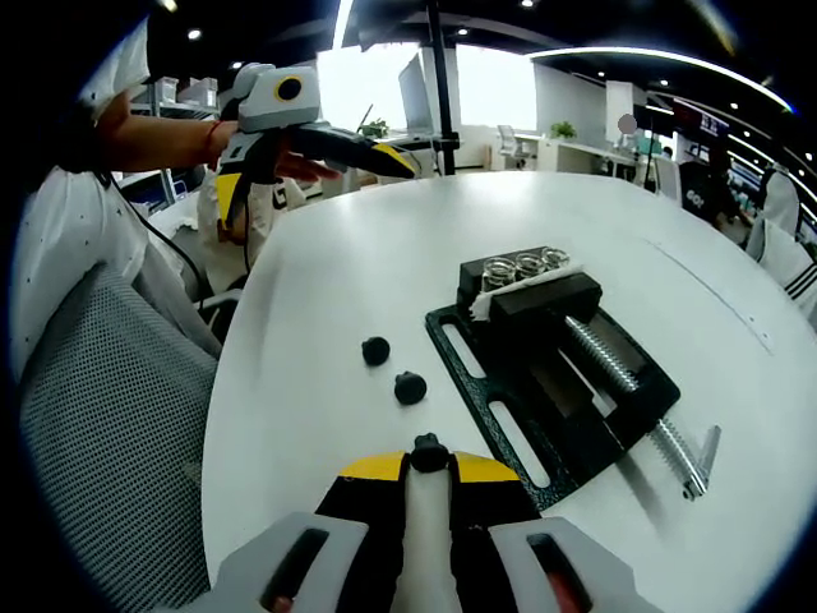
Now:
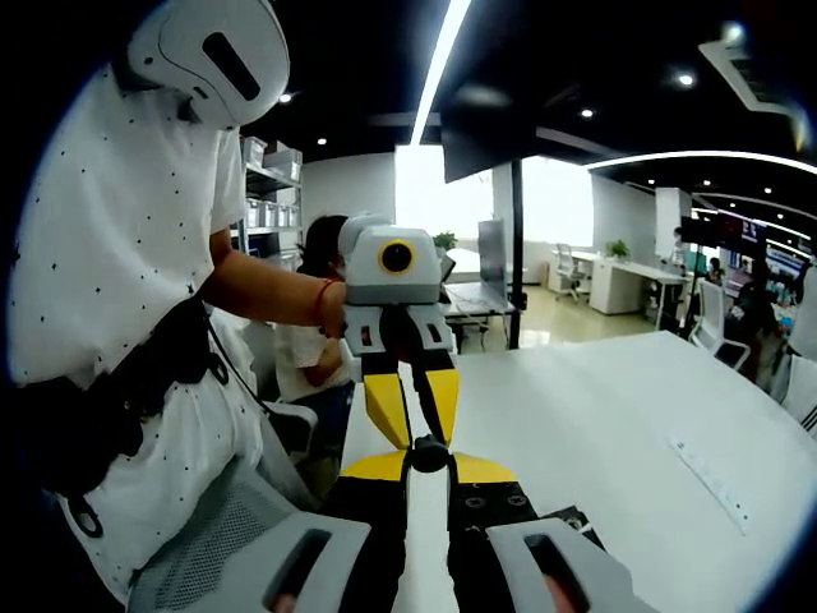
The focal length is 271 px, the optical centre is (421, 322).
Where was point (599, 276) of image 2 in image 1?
[544, 154]
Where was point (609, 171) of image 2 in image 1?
[554, 61]
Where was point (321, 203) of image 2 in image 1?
hidden
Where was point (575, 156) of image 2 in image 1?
[515, 46]
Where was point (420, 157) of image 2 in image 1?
[343, 59]
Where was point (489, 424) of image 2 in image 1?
[421, 218]
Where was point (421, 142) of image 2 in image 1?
[343, 45]
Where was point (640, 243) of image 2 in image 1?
[589, 131]
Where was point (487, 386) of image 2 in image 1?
[417, 197]
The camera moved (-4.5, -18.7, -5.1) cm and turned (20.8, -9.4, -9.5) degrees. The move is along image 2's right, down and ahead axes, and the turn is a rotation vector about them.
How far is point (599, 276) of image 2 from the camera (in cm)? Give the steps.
Same point in image 1: (544, 154)
Lens distortion: too large to triangulate
Depth ≈ 329.2 cm
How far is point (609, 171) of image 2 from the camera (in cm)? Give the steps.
Same point in image 1: (554, 61)
Lens distortion: too large to triangulate
Depth ≈ 384.9 cm
